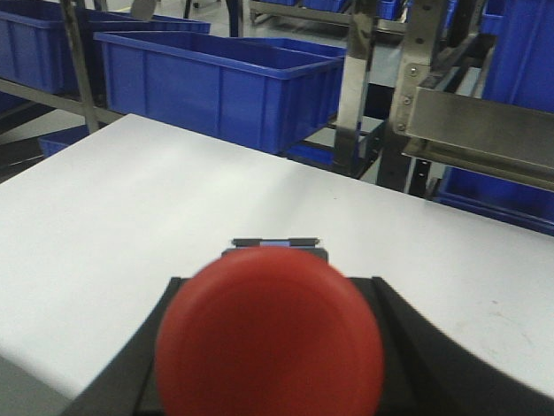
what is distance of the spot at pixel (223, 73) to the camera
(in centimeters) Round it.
84 cm
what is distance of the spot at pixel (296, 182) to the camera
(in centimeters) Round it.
71 cm
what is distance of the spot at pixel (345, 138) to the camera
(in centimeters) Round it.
79 cm
